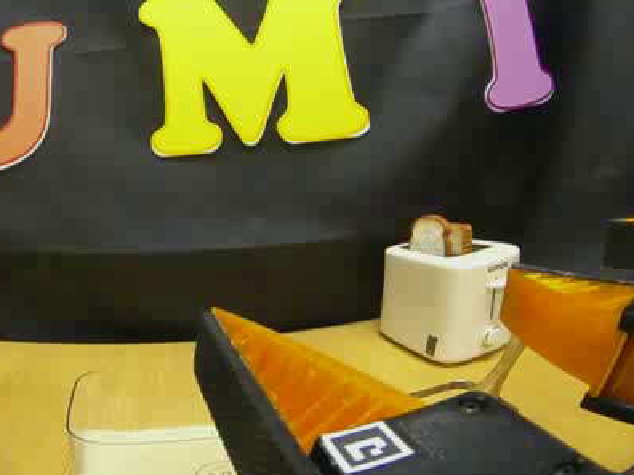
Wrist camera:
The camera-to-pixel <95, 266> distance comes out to 70.6 centimeters.
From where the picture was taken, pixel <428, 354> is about 63.4 centimeters away.
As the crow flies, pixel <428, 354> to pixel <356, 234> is 23.0 centimeters.
